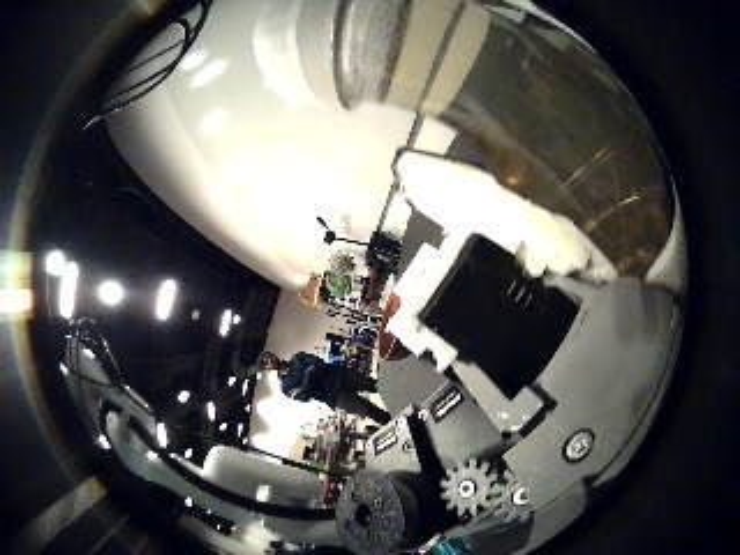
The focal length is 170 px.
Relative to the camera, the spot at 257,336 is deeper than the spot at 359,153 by 4.13 m.
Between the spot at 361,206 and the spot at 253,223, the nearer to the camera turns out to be the spot at 361,206.
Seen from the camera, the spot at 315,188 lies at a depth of 0.98 m.
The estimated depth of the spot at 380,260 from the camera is 1.62 m.
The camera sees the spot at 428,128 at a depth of 0.51 m.
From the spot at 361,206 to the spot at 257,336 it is 5.67 m.
